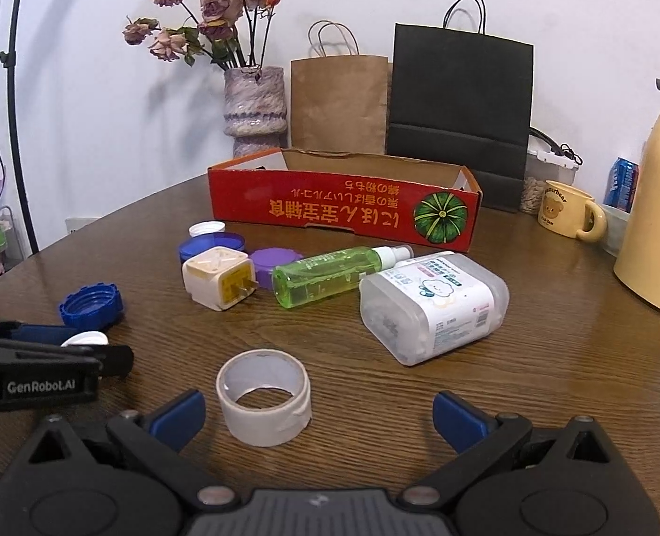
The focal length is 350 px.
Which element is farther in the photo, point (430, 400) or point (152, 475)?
point (430, 400)

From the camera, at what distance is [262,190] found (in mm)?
408

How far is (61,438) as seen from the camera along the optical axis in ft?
0.192

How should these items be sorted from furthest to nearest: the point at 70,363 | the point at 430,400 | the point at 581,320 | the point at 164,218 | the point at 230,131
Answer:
1. the point at 230,131
2. the point at 164,218
3. the point at 581,320
4. the point at 430,400
5. the point at 70,363

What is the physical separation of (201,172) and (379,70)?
518 millimetres

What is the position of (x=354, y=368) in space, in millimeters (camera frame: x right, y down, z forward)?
(15, 59, 202)

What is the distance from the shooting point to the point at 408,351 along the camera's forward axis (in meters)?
0.197

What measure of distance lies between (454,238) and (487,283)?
16.8 centimetres

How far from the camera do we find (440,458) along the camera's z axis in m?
0.142

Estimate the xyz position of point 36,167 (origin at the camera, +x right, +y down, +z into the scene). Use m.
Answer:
(-1.191, -0.464, 1.016)

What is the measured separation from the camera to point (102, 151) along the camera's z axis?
0.907 m

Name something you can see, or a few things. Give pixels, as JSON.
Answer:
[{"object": "white tape roll", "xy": [264, 402]}]

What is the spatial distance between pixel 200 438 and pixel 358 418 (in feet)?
0.266

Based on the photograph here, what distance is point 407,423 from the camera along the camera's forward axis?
0.537 feet

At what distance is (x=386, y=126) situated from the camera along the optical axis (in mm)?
630

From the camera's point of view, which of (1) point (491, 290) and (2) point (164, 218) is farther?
(2) point (164, 218)

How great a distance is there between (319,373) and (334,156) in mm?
473

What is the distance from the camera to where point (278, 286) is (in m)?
0.252
